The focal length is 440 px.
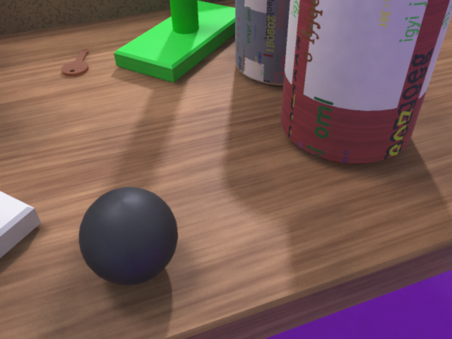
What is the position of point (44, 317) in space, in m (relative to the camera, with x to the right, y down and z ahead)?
(-0.078, 0.064, 0.188)

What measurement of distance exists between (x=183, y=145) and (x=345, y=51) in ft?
0.38

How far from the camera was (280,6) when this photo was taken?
0.930 feet

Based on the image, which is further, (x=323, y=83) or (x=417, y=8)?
(x=323, y=83)

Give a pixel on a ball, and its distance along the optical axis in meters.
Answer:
(128, 236), 0.173 meters

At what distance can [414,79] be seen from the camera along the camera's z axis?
221 millimetres

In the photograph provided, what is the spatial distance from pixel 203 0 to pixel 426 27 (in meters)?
0.30

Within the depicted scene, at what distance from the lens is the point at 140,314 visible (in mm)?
188

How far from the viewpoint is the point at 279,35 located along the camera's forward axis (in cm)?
29.6

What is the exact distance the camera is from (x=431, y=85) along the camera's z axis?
324 millimetres

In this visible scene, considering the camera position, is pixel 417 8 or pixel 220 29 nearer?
pixel 417 8

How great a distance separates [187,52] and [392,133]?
172 mm

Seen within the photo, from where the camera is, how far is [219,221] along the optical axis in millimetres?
227

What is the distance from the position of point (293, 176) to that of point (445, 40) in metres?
0.23

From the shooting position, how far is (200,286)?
7.80 inches

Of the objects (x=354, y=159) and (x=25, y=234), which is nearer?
(x=25, y=234)

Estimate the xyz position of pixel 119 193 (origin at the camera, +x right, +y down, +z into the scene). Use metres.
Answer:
(-0.045, 0.010, 0.184)

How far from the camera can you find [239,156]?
26.7cm
